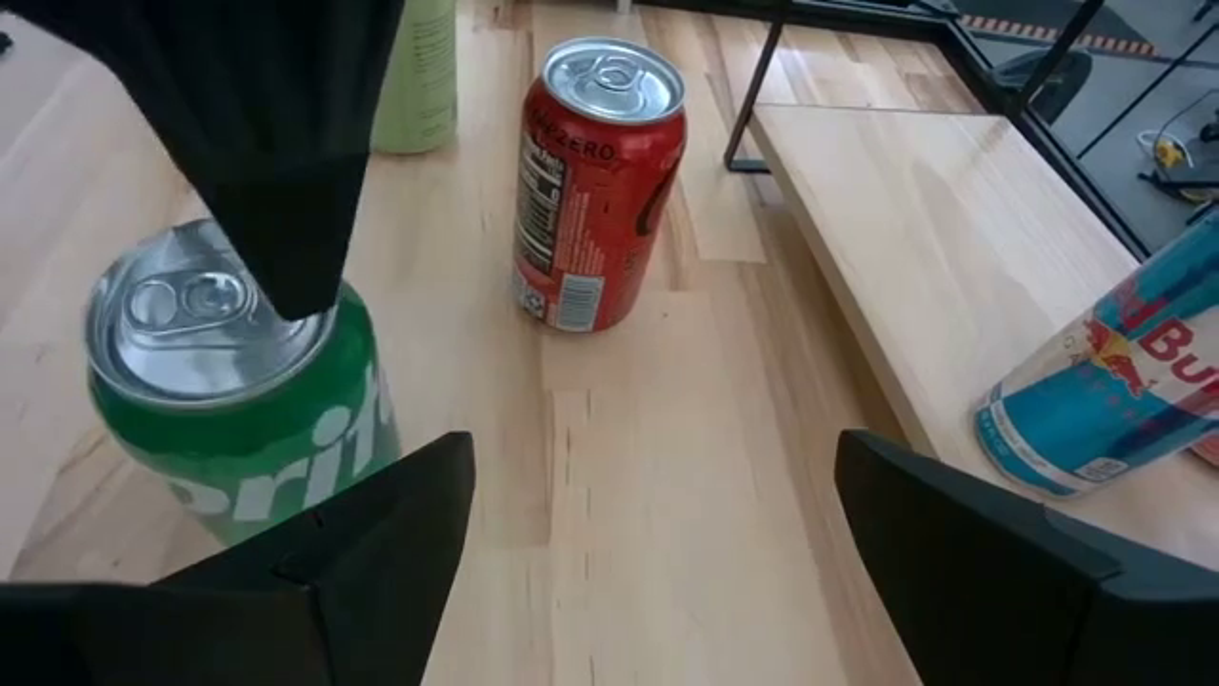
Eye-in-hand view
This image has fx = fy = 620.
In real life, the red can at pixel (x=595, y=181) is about 13 centimetres long.
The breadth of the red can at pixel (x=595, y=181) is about 6 centimetres.
